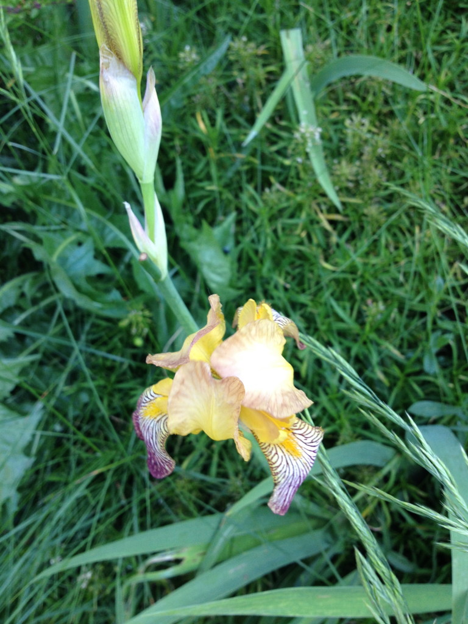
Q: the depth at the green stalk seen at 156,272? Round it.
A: 0.25 metres
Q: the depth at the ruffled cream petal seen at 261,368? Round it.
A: 0.23 metres
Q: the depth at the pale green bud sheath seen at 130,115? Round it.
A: 0.23 metres
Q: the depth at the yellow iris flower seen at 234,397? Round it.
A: 0.22 metres
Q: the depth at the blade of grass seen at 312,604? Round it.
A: 0.26 metres
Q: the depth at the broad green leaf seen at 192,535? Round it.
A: 0.33 metres
